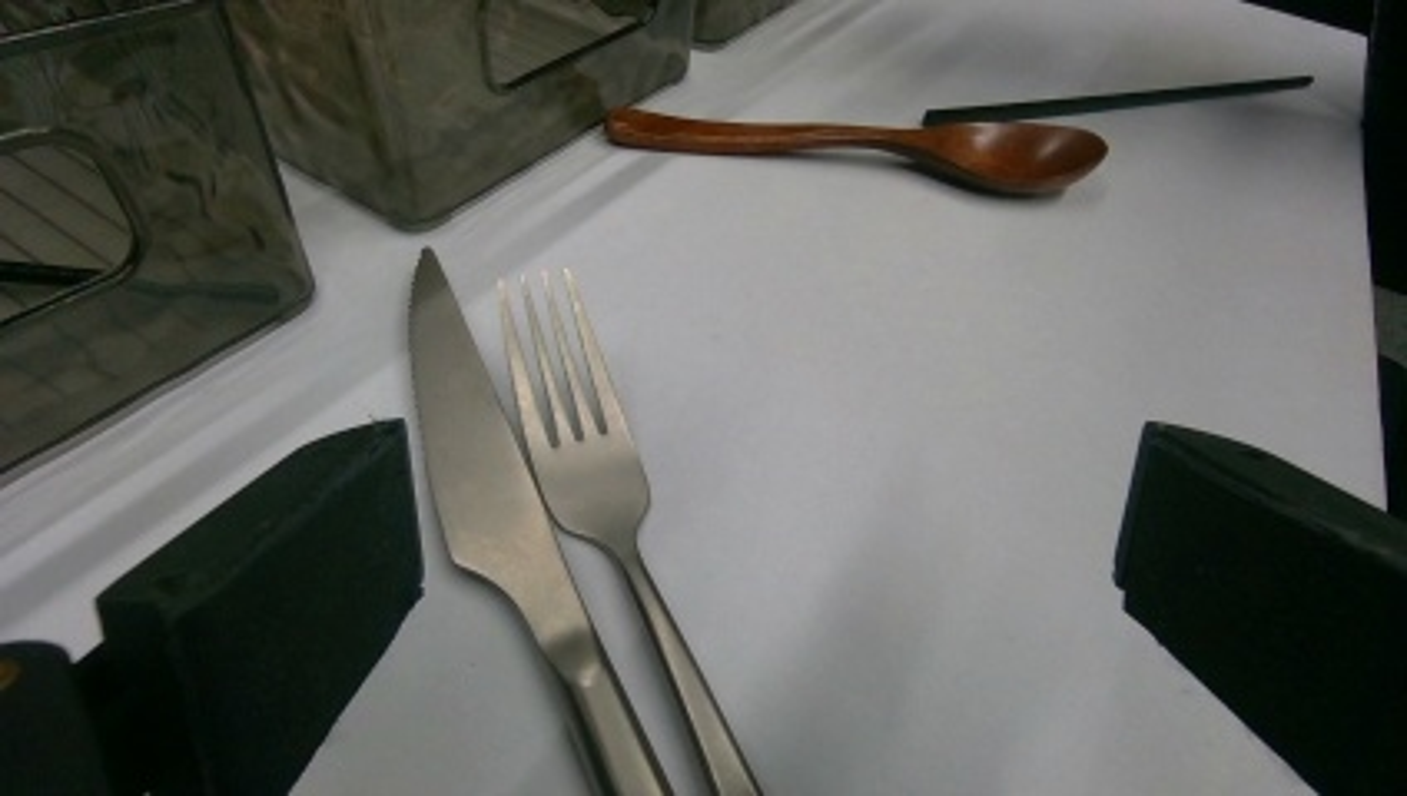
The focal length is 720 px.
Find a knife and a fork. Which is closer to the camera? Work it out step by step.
Knife: pixel (499, 538), depth ≈ 14.9 cm
Fork: pixel (582, 456), depth ≈ 16.9 cm
Compare the depths: 14.9 < 16.9
Answer: knife
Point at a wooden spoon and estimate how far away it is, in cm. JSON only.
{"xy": [1017, 157], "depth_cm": 25.9}
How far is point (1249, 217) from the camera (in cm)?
27.6
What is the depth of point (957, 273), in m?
0.232
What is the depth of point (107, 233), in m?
0.196
